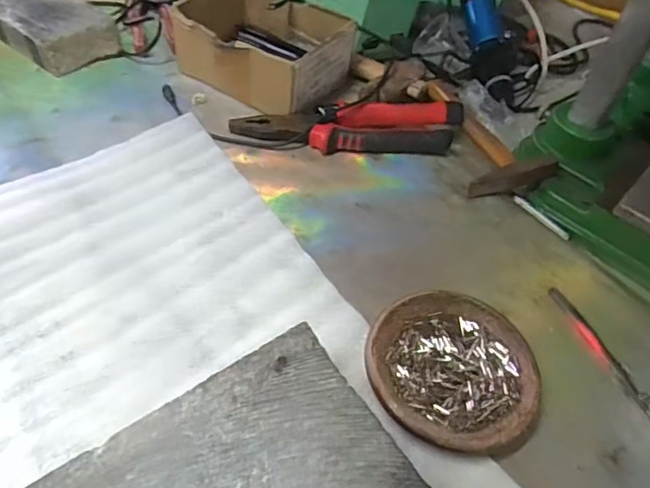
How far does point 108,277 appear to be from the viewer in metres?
0.382

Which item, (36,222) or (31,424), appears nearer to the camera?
(31,424)

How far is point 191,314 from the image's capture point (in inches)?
14.57

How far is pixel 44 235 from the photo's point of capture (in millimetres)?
396

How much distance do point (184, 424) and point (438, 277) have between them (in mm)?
241

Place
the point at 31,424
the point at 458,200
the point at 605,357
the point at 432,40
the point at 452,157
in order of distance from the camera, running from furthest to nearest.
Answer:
the point at 432,40
the point at 452,157
the point at 458,200
the point at 605,357
the point at 31,424

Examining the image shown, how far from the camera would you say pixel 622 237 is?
462 mm

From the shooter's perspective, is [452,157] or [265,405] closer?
[265,405]

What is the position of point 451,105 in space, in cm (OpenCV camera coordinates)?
(12.7, -14.0, 54.6)

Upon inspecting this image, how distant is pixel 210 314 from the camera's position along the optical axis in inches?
14.66

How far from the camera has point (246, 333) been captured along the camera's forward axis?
0.369 metres

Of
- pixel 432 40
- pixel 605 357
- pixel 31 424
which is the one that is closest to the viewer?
pixel 31 424

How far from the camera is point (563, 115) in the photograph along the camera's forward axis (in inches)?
20.48

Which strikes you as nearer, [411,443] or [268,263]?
[411,443]

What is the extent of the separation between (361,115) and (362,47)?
13.9 cm

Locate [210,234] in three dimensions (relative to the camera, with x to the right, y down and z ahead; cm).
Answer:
(-9.2, -0.8, 42.4)

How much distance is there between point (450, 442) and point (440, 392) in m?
0.038

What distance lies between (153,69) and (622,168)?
18.94 inches

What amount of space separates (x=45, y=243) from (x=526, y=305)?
367 millimetres

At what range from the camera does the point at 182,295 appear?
379 millimetres

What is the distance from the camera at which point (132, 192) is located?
44.1 centimetres

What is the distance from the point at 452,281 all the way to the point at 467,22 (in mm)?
392

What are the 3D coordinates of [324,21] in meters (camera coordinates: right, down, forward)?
(-0.001, -0.242, 0.583)
